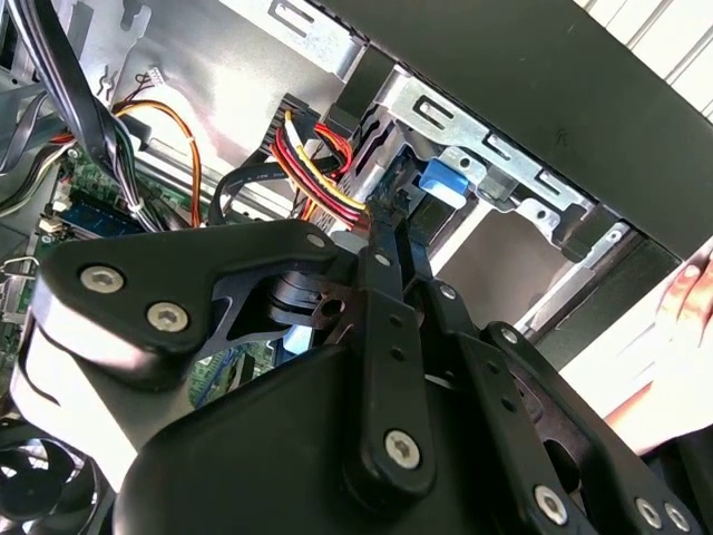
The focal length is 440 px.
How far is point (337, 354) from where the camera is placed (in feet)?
0.282

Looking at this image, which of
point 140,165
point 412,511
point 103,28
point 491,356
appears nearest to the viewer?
point 412,511

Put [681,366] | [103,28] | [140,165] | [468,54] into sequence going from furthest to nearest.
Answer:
[681,366] > [140,165] > [103,28] > [468,54]

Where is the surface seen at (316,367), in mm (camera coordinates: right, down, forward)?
(-7, 19, 81)

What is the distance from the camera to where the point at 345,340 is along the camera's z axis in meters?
0.094

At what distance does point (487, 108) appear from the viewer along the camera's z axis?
0.125 meters

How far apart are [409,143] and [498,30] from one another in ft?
0.163

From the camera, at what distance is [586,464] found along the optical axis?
0.292 feet

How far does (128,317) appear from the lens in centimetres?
6.7

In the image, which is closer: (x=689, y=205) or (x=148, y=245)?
(x=148, y=245)

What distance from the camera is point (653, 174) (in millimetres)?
135

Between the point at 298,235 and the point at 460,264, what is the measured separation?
185 mm

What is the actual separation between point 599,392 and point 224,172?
40.6 cm

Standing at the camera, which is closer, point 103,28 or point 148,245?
point 148,245

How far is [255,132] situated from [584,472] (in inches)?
10.63

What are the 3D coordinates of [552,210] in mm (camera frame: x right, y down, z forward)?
(70, -20, 156)

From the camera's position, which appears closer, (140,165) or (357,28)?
(357,28)

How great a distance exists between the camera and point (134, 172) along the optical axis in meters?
0.225

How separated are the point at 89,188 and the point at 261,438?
29.6 cm

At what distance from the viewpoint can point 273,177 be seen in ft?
0.606

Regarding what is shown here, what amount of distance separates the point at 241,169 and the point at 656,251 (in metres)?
0.154

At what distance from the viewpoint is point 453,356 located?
0.098 metres

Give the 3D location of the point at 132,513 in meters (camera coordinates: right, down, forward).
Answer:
(-0.026, 0.028, 0.050)
